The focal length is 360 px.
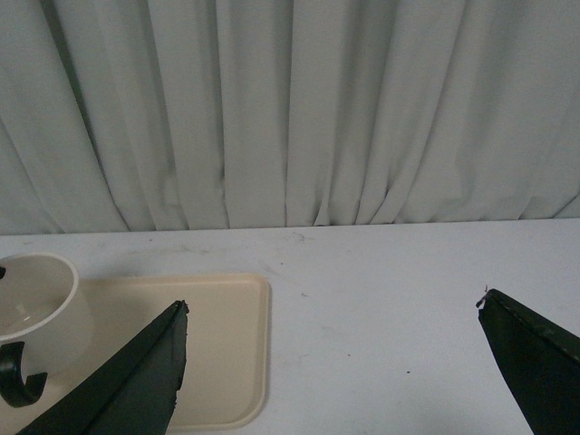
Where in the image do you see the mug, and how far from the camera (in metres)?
[36,313], 0.389 metres

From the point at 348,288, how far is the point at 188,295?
0.220 m

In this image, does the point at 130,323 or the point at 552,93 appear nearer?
the point at 130,323

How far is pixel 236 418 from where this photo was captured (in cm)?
33.6

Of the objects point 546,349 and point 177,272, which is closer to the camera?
point 546,349

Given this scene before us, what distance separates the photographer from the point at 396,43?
1.467 ft

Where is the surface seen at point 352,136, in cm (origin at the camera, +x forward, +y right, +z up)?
(53.5, 9.2, 12.7)

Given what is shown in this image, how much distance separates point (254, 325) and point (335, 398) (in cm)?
13.1

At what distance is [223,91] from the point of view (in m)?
0.479

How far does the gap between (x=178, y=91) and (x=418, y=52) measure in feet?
1.031

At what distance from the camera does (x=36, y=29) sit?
1.447 feet

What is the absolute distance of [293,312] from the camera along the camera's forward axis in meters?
0.462

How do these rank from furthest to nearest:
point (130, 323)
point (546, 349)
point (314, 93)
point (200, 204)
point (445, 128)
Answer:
1. point (200, 204)
2. point (445, 128)
3. point (314, 93)
4. point (130, 323)
5. point (546, 349)

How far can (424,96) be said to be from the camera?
0.485m

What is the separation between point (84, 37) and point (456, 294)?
0.590m

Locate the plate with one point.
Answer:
(217,343)

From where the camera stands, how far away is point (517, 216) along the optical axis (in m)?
0.631

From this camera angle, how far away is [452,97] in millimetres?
495

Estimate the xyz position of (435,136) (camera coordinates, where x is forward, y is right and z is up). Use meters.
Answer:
(0.528, 0.213, 0.126)
